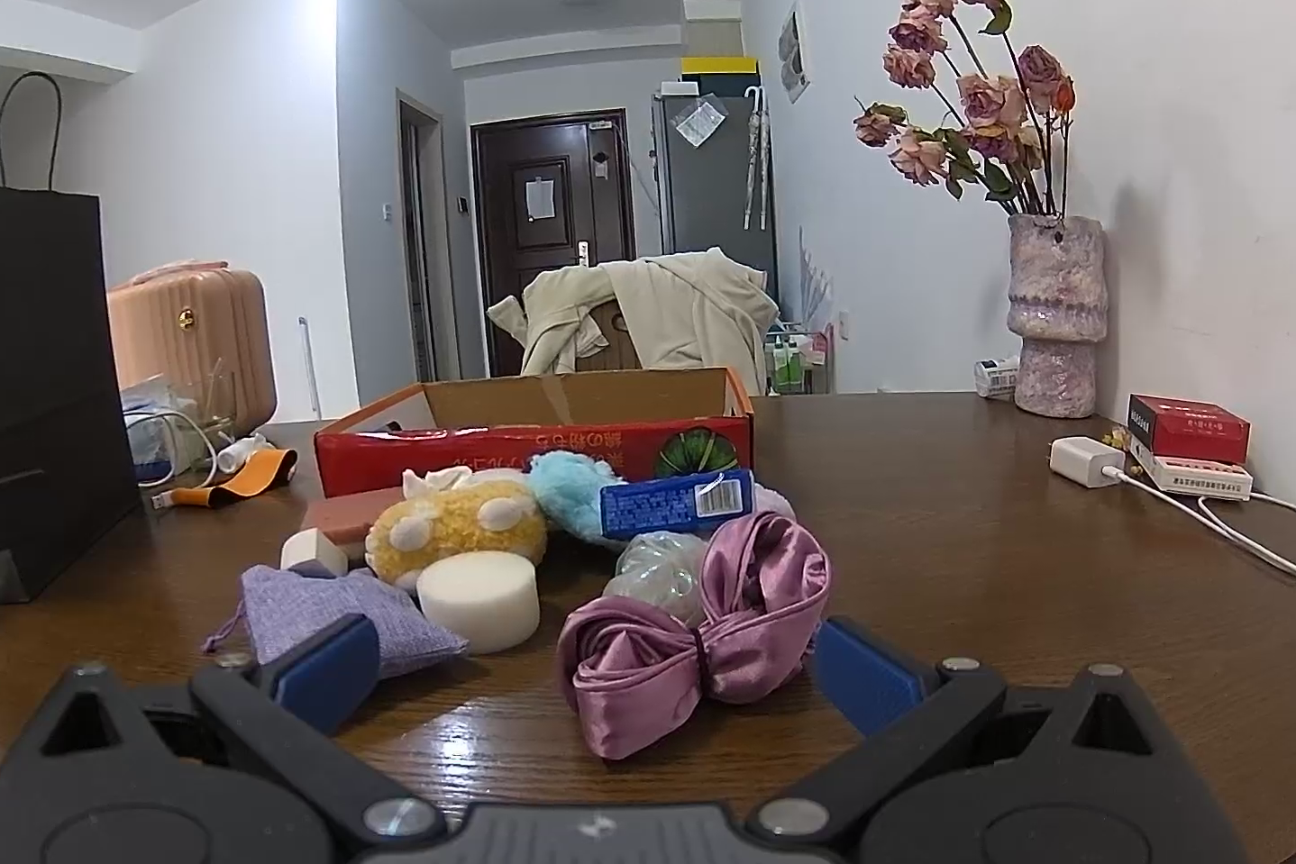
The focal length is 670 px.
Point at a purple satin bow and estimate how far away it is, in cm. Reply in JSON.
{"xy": [763, 646], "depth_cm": 24.4}
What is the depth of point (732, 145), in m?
2.955
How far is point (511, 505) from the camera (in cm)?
36.9
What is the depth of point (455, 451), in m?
0.476
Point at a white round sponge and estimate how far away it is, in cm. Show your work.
Position in the image: (480, 599)
Edge pixels: (423, 610), (537, 595)
Size in the image = sqrt((537 - 423)^2 + (610 - 595)^2) = 115 px
True size: about 5.6 cm
Distance from the camera = focal length * true size / size in the image = 670 * 5.6 / 115 = 32.6 cm
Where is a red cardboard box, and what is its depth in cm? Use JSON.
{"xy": [536, 434], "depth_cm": 46.4}
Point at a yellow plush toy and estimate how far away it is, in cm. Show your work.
Position in the image: (458, 530)
Edge pixels: (365, 543), (536, 503)
Size in the image = sqrt((536 - 365)^2 + (543 - 503)^2) = 176 px
True size: about 10.1 cm
Distance from the camera = focal length * true size / size in the image = 670 * 10.1 / 176 = 38.4 cm
